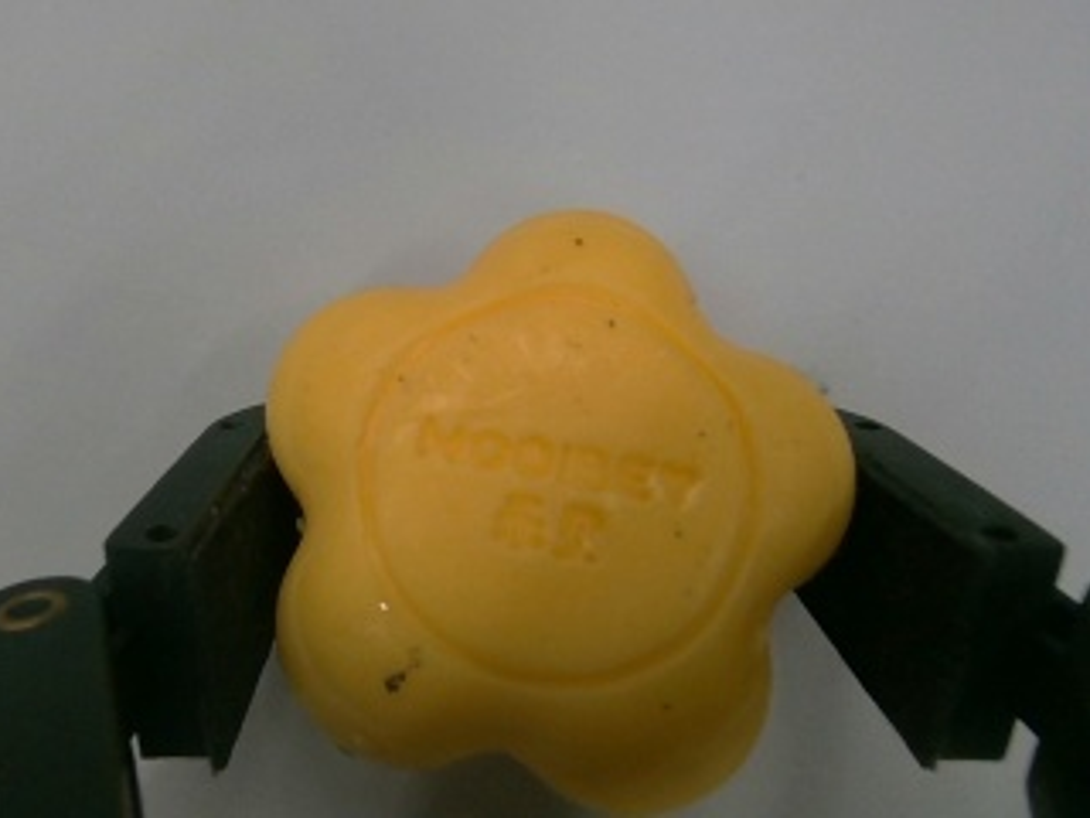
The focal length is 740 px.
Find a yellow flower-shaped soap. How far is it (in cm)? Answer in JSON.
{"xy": [573, 472], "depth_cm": 6.2}
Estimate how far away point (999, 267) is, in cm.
11.3
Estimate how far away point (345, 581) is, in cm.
6.3
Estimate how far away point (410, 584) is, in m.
0.062
